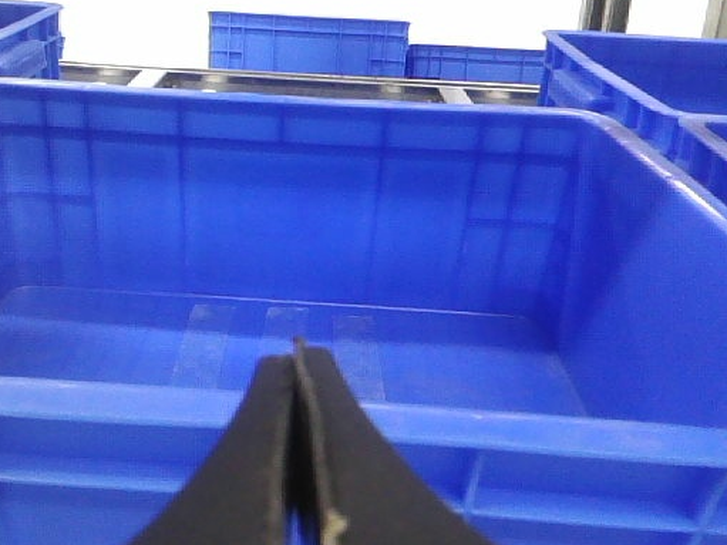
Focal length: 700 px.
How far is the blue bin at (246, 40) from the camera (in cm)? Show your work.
Real size: about 41.6 cm
Edge pixels: (209, 39), (405, 50)
Apparent size = sqrt((405 - 209)^2 + (50 - 39)^2) = 196 px
Distance = focal length * real size / apparent size = 700 * 41.6 / 196 = 148.6 cm
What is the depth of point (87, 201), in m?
0.502
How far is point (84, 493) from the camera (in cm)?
20.4
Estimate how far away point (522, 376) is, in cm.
46.3
